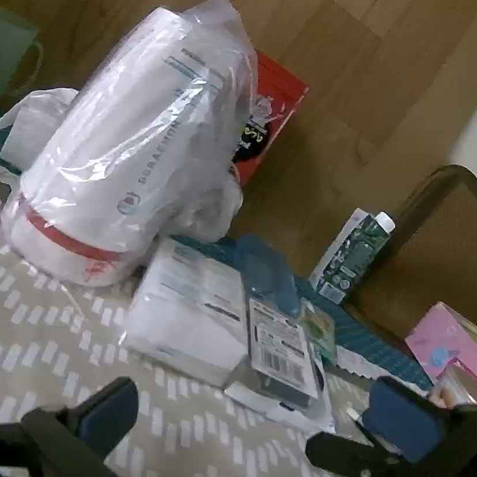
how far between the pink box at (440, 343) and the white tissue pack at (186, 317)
15.3 inches

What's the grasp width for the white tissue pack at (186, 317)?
2.3 inches

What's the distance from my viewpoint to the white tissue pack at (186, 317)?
8.1 inches

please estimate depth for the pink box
19.4 inches

